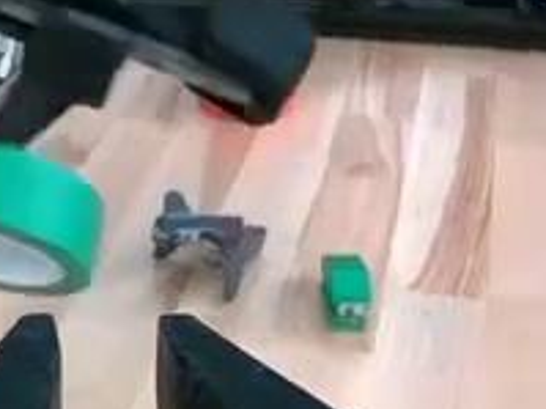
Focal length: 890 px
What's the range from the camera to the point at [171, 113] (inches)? I'd estimate 22.6 inches.
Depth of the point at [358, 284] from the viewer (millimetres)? About 409 millimetres from the camera.
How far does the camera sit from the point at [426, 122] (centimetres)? I'd estimate 57.4 centimetres.
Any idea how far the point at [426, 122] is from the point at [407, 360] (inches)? They're about 8.4 inches apart.
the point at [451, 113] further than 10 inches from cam Yes.
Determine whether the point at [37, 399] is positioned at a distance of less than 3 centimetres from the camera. No.
